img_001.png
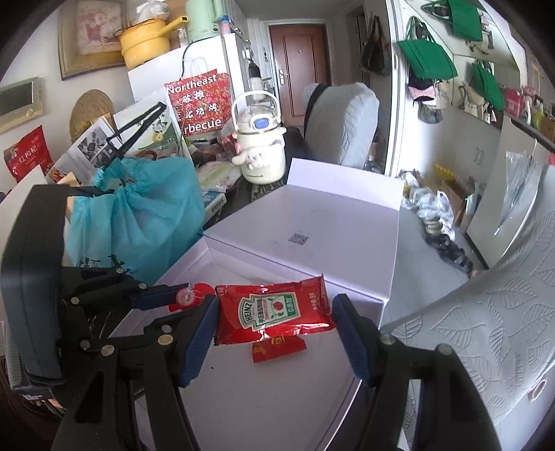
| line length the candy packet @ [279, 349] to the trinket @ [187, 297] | 100mm |
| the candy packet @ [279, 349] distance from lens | 189mm |
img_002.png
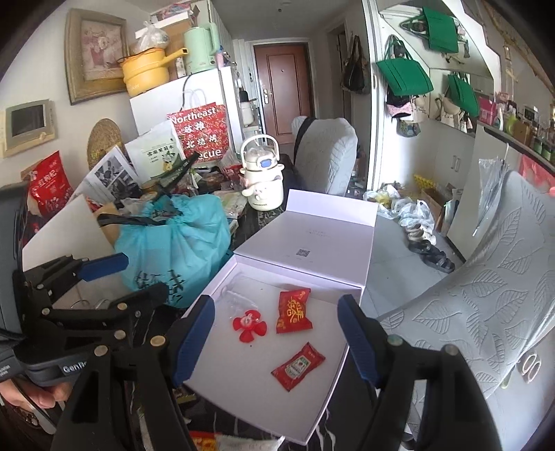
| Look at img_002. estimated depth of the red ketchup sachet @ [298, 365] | 251mm |
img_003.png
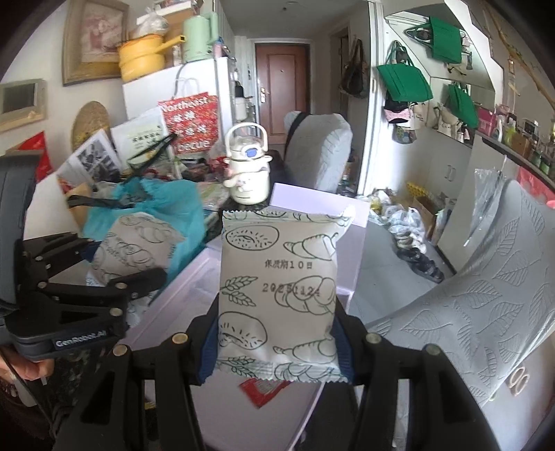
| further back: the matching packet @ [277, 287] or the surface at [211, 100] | The surface at [211, 100] |
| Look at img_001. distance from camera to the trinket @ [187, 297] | 162mm |
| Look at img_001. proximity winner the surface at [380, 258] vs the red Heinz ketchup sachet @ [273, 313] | The red Heinz ketchup sachet @ [273, 313] |
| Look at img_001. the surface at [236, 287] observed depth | 125mm |
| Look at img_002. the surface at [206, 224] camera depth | 344mm |
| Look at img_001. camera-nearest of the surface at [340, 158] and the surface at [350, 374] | The surface at [350, 374] |
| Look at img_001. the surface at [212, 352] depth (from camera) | 201mm |
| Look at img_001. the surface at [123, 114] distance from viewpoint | 445mm |
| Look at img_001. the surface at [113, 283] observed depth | 137mm |
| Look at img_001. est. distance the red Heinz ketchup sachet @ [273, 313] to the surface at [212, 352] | 138mm |
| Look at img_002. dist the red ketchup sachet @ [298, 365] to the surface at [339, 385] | 65mm |
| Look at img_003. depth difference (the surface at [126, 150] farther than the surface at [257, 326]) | 431mm |
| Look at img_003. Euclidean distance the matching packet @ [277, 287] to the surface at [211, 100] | 891mm |
